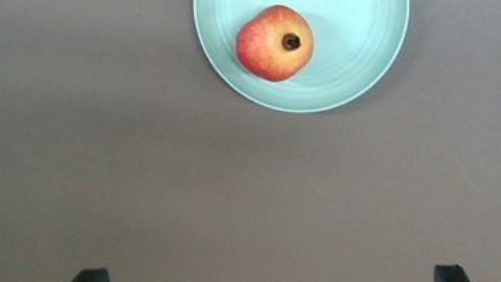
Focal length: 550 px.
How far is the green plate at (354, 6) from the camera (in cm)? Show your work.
Real size ≈ 22.5 cm
Edge pixels: (194, 4), (408, 4)
Size in pixels = 408 - 194 = 214 px
Distance from the camera = focal length × real size / size in pixels = 550 × 22.5 / 214 = 57.8 cm
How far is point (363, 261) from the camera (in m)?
0.630
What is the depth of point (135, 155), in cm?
61.9
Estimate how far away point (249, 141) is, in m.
0.614
